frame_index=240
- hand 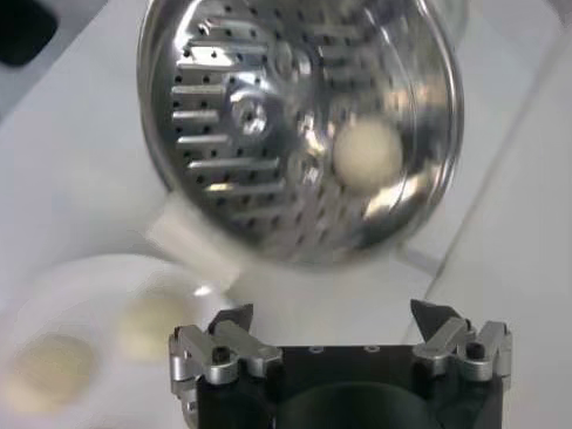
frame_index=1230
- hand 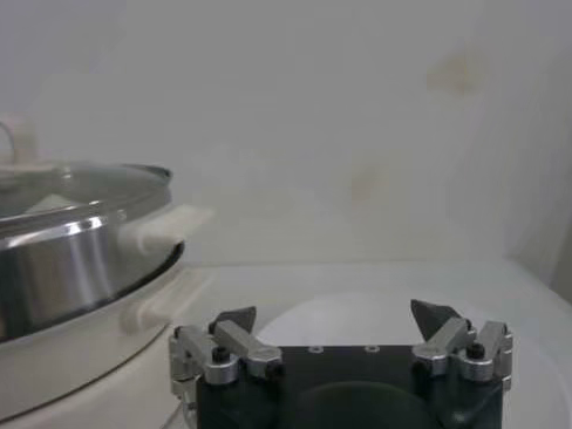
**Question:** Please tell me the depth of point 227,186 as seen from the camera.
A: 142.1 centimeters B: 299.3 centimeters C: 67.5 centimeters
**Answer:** C

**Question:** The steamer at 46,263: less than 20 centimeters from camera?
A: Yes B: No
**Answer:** B

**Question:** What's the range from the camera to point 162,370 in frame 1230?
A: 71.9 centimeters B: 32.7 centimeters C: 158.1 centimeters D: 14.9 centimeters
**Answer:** B

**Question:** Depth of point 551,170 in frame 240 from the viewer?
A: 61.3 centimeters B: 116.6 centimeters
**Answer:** A

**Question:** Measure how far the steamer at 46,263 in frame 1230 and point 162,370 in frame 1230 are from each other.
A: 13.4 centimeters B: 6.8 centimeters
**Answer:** A

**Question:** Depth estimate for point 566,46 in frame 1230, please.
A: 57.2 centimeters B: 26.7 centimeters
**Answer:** A

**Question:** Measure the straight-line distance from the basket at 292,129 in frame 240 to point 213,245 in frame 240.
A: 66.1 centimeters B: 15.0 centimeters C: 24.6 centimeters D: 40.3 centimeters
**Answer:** B

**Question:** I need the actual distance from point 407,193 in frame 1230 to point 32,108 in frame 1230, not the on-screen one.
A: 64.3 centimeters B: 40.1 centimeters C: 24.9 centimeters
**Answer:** A

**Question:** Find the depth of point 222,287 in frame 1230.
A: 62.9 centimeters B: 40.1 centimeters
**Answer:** A

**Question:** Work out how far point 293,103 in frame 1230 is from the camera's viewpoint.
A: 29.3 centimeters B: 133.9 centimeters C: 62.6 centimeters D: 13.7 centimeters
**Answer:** C

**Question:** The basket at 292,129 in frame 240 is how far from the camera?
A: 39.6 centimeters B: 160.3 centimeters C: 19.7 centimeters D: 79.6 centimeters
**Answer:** A

